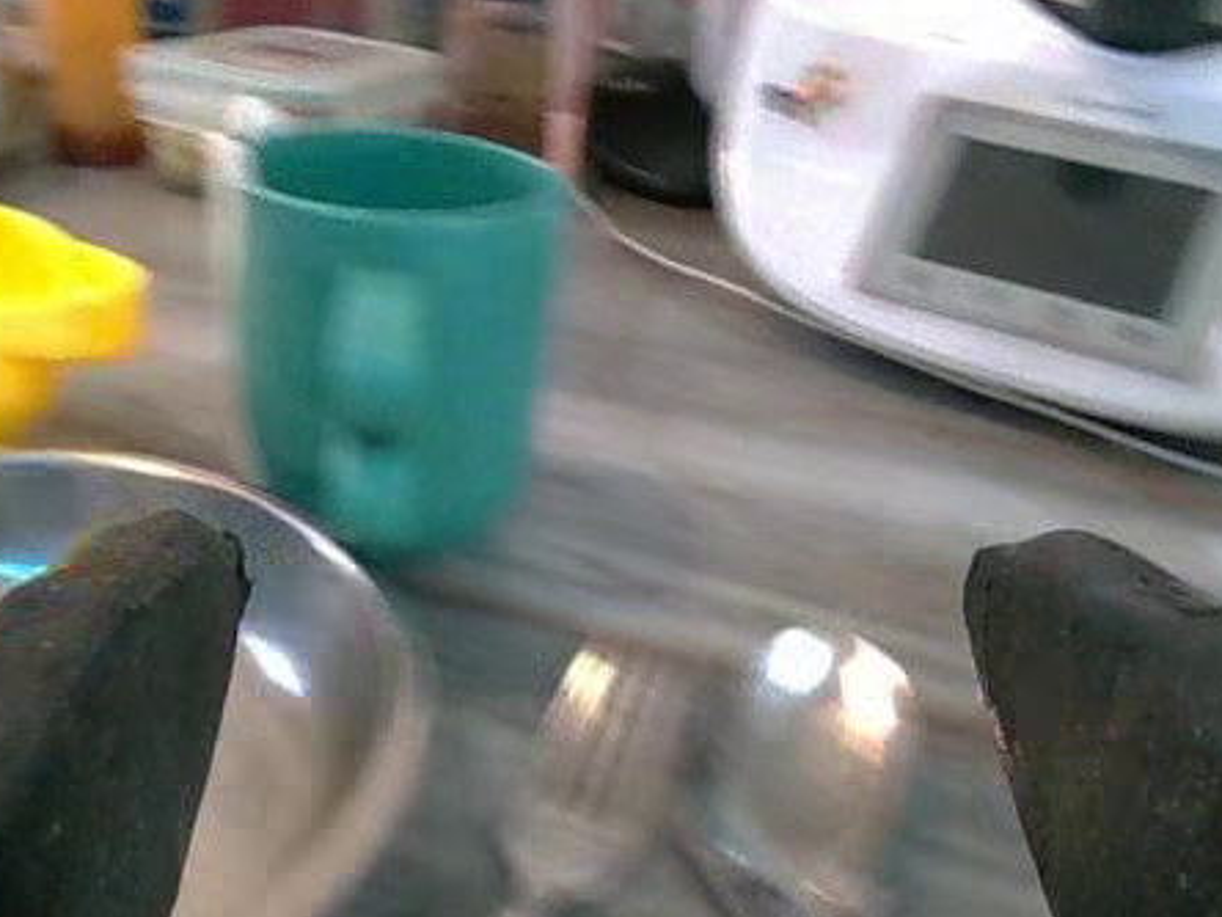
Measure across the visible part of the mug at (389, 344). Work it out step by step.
Physical size ≈ 6.8 cm
Endpoints: (238, 333), (542, 356)
Apparent size = sqrt((542 - 238)^2 + (356 - 333)^2) = 305 px
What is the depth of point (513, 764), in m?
0.225
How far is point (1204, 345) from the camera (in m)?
0.375
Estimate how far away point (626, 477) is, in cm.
34.3
